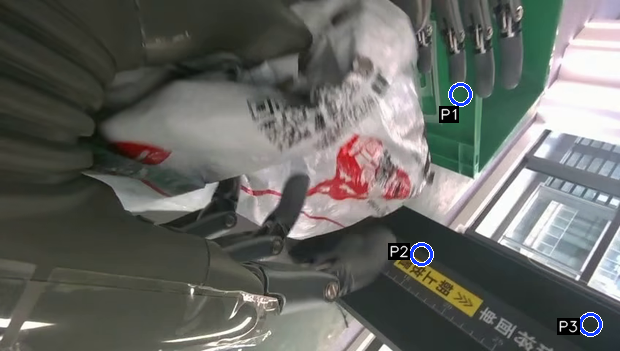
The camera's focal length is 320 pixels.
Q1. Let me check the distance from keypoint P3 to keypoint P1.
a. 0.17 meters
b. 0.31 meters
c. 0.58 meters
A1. b

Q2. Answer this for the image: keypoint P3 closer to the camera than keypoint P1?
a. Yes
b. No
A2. a

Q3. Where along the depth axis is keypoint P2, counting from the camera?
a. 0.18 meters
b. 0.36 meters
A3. b

